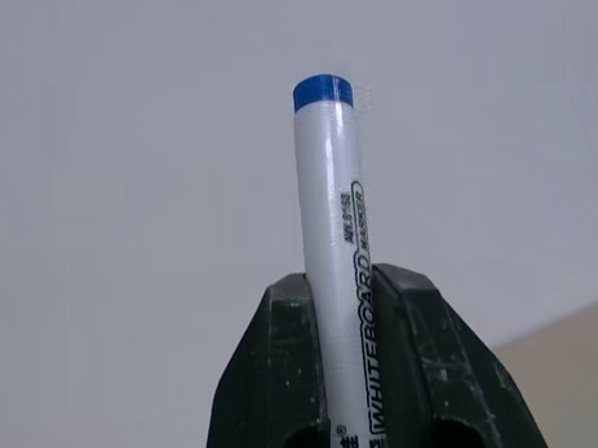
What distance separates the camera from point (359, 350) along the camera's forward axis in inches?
3.43

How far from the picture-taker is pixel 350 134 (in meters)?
0.105

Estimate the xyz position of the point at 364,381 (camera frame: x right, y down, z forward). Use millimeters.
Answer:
(11, 27, 85)

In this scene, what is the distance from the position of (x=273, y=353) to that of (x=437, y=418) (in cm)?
2.2

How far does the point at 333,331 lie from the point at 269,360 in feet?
0.077

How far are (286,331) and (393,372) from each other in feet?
0.058

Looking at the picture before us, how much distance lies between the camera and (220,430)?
6.2cm

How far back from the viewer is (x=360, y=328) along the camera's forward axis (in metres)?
0.088

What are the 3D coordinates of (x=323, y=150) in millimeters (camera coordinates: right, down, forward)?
(5, -15, 102)

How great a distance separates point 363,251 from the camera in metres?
0.095

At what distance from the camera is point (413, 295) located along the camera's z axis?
3.04 inches

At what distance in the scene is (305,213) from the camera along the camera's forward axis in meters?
0.099

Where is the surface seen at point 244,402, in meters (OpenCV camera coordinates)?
(-0.007, 0.022, 0.063)

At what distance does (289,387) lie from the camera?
63 mm

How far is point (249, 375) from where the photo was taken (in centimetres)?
6.6

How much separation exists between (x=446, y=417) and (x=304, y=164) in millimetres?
58

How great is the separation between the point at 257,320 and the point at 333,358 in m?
0.017
